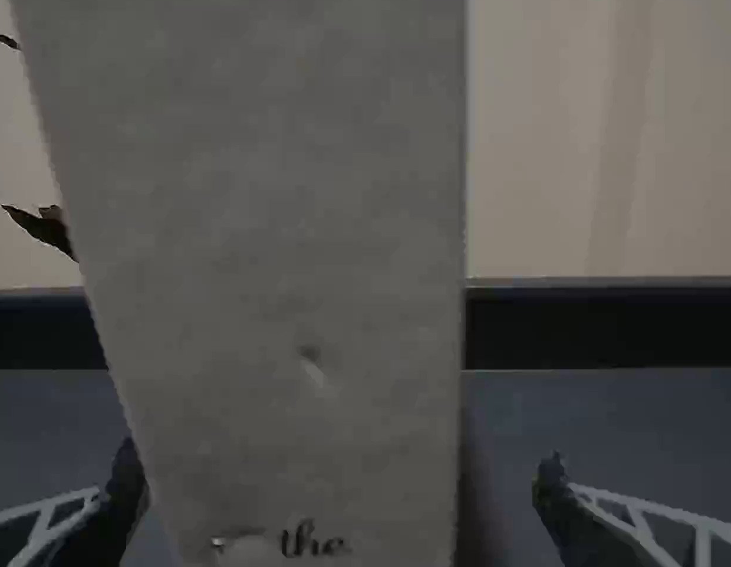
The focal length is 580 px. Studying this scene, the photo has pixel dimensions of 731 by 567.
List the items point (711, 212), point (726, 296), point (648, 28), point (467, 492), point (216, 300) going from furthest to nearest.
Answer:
point (711, 212), point (648, 28), point (726, 296), point (467, 492), point (216, 300)

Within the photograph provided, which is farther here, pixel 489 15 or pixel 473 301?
pixel 489 15

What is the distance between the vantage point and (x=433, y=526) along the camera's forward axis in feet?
0.246

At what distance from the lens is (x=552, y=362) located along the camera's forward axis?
315mm

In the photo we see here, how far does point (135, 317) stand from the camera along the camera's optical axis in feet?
0.204

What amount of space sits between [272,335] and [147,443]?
22mm

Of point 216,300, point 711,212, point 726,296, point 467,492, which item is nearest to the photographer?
point 216,300

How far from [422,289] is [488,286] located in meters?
0.244

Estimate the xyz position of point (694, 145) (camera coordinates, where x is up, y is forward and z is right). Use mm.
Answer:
(298, 1183, 697)

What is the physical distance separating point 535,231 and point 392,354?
58.21 inches

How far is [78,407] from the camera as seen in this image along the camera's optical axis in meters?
0.306

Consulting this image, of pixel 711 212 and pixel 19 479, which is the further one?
pixel 711 212

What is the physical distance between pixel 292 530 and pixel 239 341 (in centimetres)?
3.0

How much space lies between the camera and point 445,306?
0.207 feet

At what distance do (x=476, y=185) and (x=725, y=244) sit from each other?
0.591 metres

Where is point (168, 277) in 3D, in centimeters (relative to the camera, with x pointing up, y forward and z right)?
(0.1, 6.1, -2.1)

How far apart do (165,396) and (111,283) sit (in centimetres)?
1.5

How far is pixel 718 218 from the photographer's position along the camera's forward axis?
48.82 inches

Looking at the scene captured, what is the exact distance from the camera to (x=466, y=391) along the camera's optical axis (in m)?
0.305

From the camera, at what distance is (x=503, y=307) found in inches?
11.82

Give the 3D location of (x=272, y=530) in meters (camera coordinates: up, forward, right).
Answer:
(-0.033, 0.075, -0.013)

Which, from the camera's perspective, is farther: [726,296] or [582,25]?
[582,25]

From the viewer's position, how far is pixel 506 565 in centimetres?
20.6
